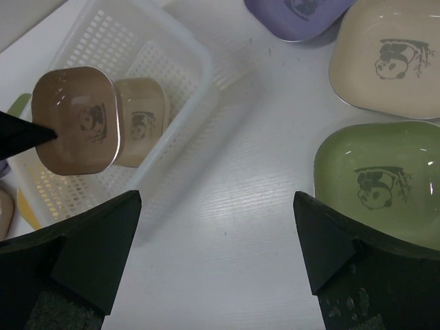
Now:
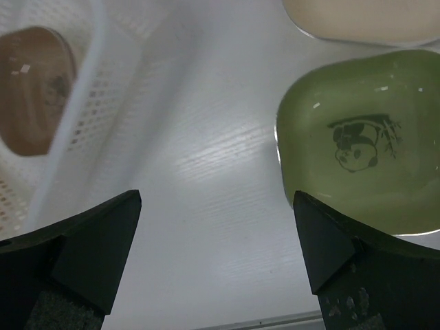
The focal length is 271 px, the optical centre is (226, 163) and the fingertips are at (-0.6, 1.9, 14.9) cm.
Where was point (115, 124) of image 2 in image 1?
[184, 148]
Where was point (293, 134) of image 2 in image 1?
[326, 173]
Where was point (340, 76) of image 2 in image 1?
[367, 134]
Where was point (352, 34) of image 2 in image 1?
[378, 106]
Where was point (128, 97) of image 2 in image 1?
[199, 130]
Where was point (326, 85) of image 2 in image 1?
[355, 139]
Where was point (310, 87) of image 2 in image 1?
[343, 139]
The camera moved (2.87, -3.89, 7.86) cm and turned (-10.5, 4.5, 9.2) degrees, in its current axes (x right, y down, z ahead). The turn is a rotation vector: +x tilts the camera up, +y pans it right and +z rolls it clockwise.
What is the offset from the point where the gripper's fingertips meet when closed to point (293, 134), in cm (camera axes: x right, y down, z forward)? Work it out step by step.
Same point in image 1: (326, 173)
Lens distortion: small
Corrected for the turn = (326, 173) rotated by (10.5, -4.5, -9.2) degrees = (300, 109)
Parallax in y = 109 - 134 = -25 px
Pixels from centre = 109 - 163 = -54 px
Depth = (focal length × move down - pixels from centre × move ahead) / parallax = (271 × (-3.89) - (-54) × 7.86) / (-25) = (-1054.19 - (-424.44)) / (-25) = -629.75 / (-25) = 25.2 cm
Right of the camera = (x - centre x) × depth / focal length = (293 - 226) × 25.2 / 271 = 6.2 cm
Down from the camera = (y - centre y) × depth / focal length = (134 - 163) × 25.2 / 271 = -2.7 cm
From the fingertips = (right, down, depth) - fingertips = (6.2, -2.7, 25.2) - (-0.6, 1.9, 14.9) = (6.8, -4.6, 10.3) cm
Between the fingers? no
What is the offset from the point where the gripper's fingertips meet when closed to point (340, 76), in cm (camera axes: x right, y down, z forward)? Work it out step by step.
Same point in image 1: (367, 134)
Lens distortion: small, but the point shifts too little to triangulate reliably
Depth ≈ 22.9 cm
Right of the camera ≈ 9.8 cm
Down from the camera ≈ -7.4 cm
From the fingertips = (right, down, depth) - fingertips = (9.8, -7.4, 22.9) - (-0.6, 1.9, 14.9) = (10.4, -9.3, 8.0) cm
Between the fingers? no
